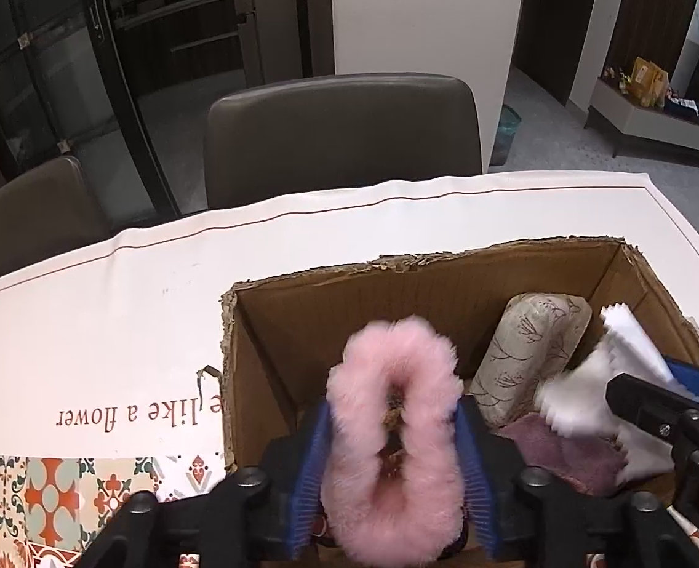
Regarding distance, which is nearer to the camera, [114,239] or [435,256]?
[435,256]

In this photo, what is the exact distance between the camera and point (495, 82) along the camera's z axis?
111.3cm

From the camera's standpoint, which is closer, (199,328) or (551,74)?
(199,328)

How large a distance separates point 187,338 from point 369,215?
0.24 metres

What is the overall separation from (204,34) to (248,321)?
10.359 feet

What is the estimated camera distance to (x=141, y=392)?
0.31 meters

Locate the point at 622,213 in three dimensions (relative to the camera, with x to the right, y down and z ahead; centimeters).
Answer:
(37.2, -10.5, 41.8)

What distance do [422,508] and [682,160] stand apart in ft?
9.94

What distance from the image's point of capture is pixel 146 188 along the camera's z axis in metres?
1.38

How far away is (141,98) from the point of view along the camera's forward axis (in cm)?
267.5

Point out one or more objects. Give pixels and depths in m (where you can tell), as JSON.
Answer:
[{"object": "cardboard box", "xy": [274, 360], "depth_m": 0.224}, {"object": "patterned cushion", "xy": [526, 360], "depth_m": 0.195}, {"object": "pink fluffy ring", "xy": [394, 440]}]

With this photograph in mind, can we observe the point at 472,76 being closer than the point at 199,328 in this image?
No

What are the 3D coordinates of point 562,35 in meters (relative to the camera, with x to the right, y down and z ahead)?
(1.478, -1.882, 2.012)

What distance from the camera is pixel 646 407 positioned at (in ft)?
0.34

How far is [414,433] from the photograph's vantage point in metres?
0.12

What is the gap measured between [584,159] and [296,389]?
218.3 centimetres

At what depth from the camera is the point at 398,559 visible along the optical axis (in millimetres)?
109

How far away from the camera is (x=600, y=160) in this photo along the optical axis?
69.73 inches
